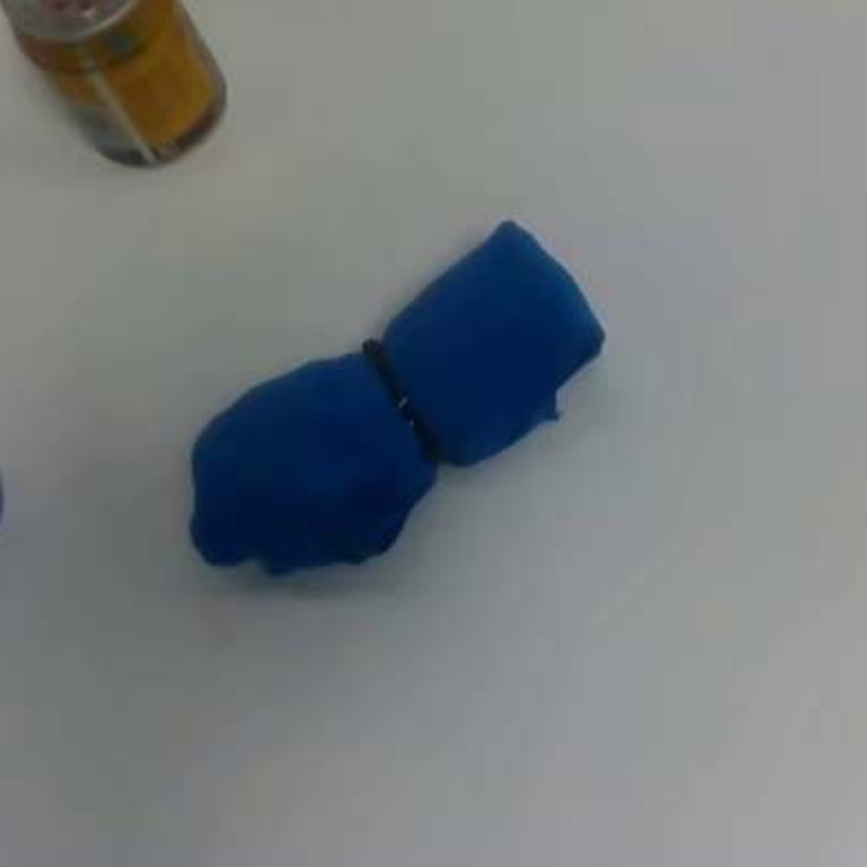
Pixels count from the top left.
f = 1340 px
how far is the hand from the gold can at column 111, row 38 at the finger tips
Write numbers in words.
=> seventeen inches
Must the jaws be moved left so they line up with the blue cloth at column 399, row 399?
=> yes
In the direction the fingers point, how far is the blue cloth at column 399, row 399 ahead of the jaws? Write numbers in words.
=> thirteen inches
